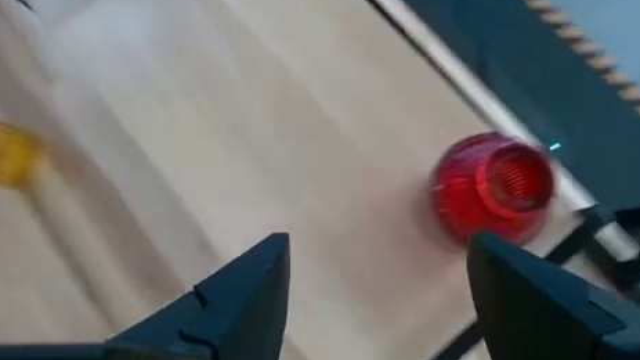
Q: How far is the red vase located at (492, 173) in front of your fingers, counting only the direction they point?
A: Around 8.1 centimeters to go.
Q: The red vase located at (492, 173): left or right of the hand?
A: Right, that's it.
